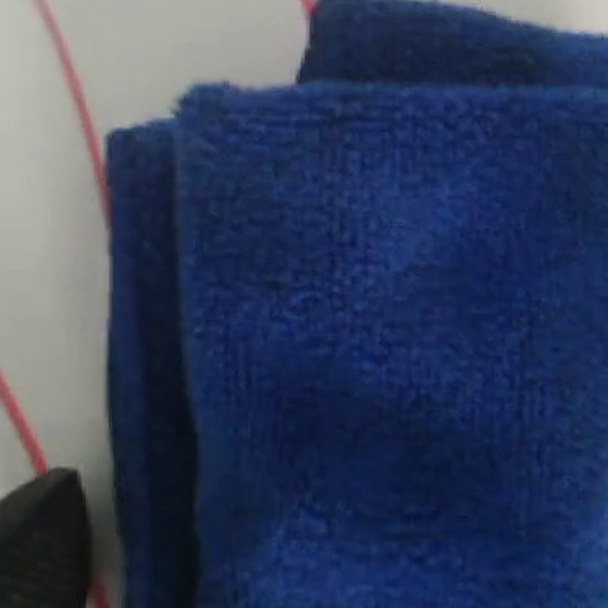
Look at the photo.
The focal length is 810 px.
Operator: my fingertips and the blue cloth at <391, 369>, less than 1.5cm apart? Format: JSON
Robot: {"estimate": false}
